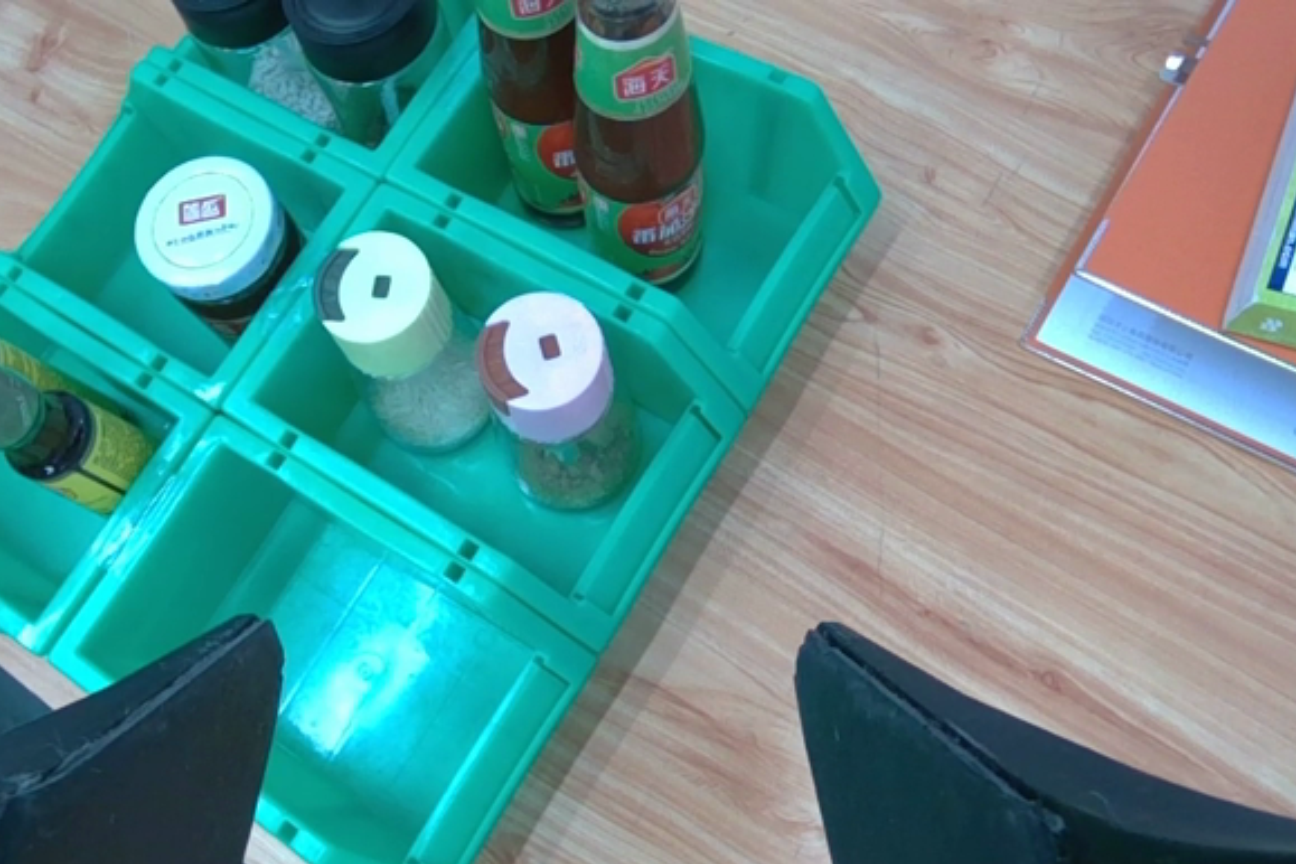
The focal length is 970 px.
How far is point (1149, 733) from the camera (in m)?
0.39
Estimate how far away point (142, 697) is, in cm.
10.8
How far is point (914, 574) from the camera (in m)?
0.41
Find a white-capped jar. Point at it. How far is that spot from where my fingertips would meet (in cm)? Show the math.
Where the fingertips would meet: at (534, 644), depth ≈ 14.9 cm
White-capped jar: at (216, 233), depth ≈ 39.3 cm
Forward = object depth − fingertip depth = 39.3 − 14.9 = 24.4 cm
Right of the fingertips ≈ -13.1 cm
Down from the fingertips ≈ -13.8 cm
Distance = √(forward² + right² + down²) = √(24.4² + (-13.1)² + (-13.8)²) = 30.9 cm
